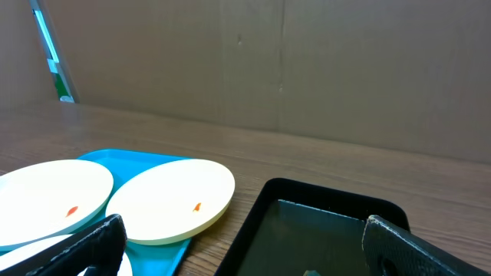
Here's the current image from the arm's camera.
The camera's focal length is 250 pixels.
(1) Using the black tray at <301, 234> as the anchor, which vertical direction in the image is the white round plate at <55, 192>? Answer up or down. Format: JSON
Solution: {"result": "up"}
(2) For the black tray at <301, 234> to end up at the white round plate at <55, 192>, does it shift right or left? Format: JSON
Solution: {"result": "left"}
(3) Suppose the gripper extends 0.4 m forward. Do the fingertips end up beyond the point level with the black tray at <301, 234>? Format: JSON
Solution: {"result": true}
